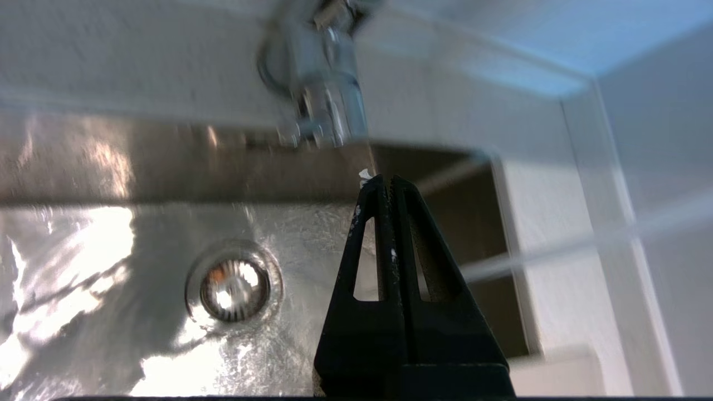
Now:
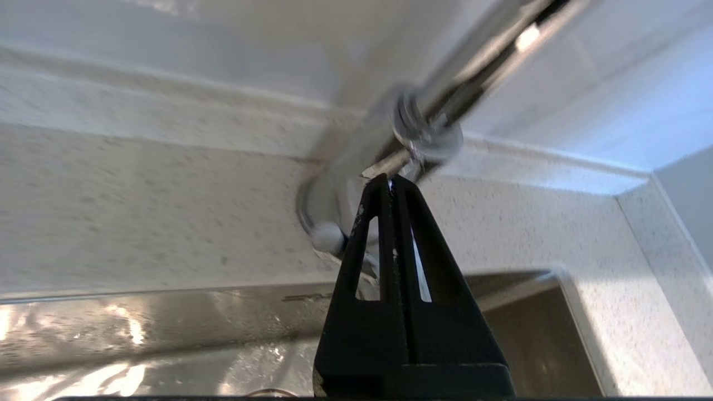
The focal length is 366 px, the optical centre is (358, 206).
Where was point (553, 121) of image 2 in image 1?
[496, 7]
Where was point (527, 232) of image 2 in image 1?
[468, 117]
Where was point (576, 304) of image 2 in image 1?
[501, 181]
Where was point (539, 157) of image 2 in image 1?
[485, 46]
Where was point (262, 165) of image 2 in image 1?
[226, 21]
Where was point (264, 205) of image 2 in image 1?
[227, 56]
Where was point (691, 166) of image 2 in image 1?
[625, 70]
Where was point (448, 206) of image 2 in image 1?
[396, 82]
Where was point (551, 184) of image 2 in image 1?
[498, 78]
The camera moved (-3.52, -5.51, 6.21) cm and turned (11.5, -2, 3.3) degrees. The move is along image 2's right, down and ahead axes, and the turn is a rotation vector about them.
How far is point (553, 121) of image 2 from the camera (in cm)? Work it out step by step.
In image 1: (496, 7)
Lens distortion: small
Corrected for the turn = (496, 7) rotated by (-11.5, 2, -3.3) degrees = (490, 85)
Disparity in x = 490 - 553 = -63 px
Pixels from centre = 490 - 358 = 132 px
Depth = (focal length · move right - pixels from centre · move ahead) / disparity = (366 · (-3.52) - 132 · 6.21) / (-63) = (-1288.32 - 819.72) / (-63) = -2108.04 / (-63) = 33.5 cm
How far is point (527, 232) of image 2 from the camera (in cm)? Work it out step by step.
In image 1: (468, 117)
Lens distortion: small
Corrected for the turn = (468, 117) rotated by (-11.5, 2, -3.3) degrees = (475, 185)
Disparity in x = 475 - 527 = -52 px
Pixels from centre = 475 - 358 = 117 px
Depth = (focal length · move right - pixels from centre · move ahead) / disparity = (366 · (-3.52) - 117 · 6.21) / (-52) = (-1288.32 - 726.57) / (-52) = -2014.89 / (-52) = 38.7 cm
